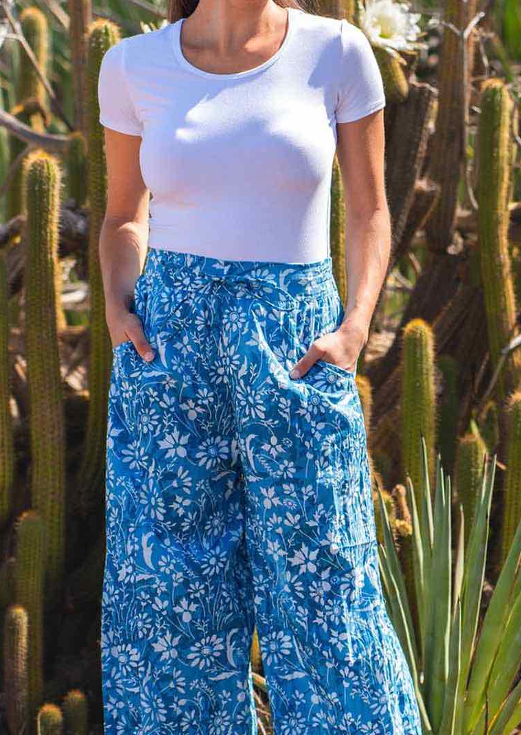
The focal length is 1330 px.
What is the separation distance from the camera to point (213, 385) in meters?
2.52

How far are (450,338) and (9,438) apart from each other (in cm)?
144

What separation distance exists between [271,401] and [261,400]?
0.02m

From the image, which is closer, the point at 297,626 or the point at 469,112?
the point at 297,626

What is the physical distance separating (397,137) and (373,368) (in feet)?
2.73

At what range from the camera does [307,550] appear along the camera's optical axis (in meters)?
2.49

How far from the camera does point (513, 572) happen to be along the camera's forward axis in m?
3.01

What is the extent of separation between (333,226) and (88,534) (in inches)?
51.4

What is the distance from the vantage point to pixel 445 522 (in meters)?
3.04

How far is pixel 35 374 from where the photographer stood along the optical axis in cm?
372

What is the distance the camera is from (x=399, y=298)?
6.03m

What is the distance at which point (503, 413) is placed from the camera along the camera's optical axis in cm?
406

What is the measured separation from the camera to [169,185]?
8.04 ft

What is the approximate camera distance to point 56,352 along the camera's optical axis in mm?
3743

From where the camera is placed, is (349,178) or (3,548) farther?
(3,548)

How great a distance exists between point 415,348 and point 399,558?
1.80ft

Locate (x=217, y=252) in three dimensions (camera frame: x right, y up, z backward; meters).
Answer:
(-0.08, 0.22, -2.49)

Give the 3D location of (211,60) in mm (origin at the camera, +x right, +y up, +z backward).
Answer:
(-93, 578, -2507)

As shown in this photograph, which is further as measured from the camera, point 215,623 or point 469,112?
point 469,112

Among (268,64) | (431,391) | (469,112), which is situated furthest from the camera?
(469,112)

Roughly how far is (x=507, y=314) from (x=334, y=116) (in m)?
1.63

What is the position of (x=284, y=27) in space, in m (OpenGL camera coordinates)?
(0.05, 0.65, -2.56)

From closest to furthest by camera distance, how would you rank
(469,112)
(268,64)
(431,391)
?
(268,64), (431,391), (469,112)
